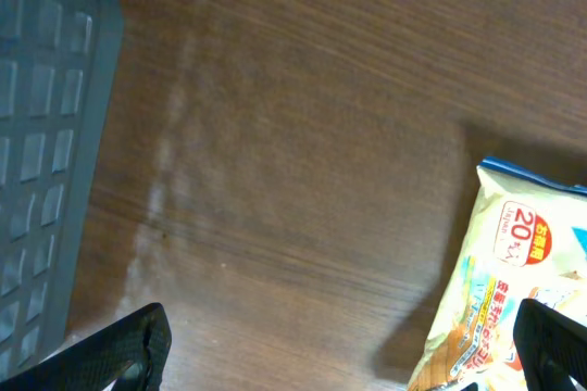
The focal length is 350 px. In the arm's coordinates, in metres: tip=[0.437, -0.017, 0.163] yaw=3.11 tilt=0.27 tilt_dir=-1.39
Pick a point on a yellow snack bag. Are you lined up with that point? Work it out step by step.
Yellow snack bag: at (564, 243)
Where the gripper would land: (356, 198)
Offset right in the picture ≈ 0.129 m
Offset up in the picture ≈ -0.016 m
Picture right, in the arm's axes = (cos(yaw), sin(yaw)) = (cos(3.11), sin(3.11)) = (-1.000, 0.032)
Picture up, in the arm's axes = (-sin(yaw), cos(yaw)) = (-0.032, -1.000)
Move = offset right × picture right + offset up × picture up = 0.129 × (-1.000, 0.032) + (-0.016) × (-0.032, -1.000) = (-0.128, 0.020) m
New position = tip + move = (0.437, -0.017) + (-0.128, 0.020) = (0.309, 0.003) m
Distance to move = √((-0.128)² + 0.020²) = 0.130 m
Lined up (within 0.02 m)? 0.130 ≥ 0.02, so no
